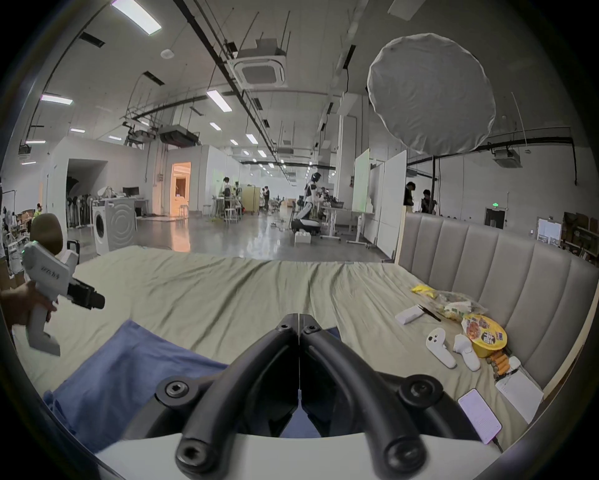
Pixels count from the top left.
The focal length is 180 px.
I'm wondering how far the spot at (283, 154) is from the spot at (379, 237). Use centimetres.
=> 576 cm
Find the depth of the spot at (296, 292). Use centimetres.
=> 66 cm
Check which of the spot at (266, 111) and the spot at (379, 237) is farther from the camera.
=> the spot at (266, 111)
